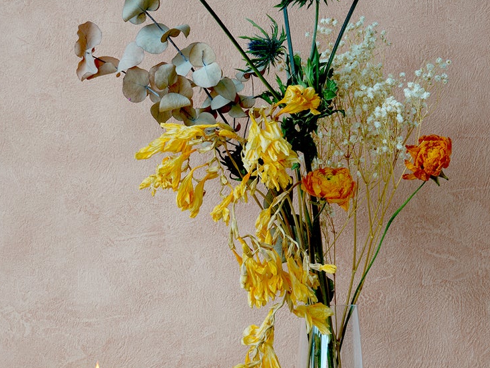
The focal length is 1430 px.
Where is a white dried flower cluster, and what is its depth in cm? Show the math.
Pixel: (374, 106)
Edge pixels: (368, 183), (378, 23)
Size in pixels = sqrt((378 - 368)^2 + (183 - 23)^2) = 160 px
Real size ≈ 14.8 cm
Depth = focal length * real size / size in pixels = 1430 * 14.8 / 160 = 132.3 cm
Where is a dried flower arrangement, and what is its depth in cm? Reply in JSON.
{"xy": [271, 104], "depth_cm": 125.6}
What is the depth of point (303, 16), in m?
1.50
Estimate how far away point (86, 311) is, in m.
1.56
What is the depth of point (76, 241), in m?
1.56
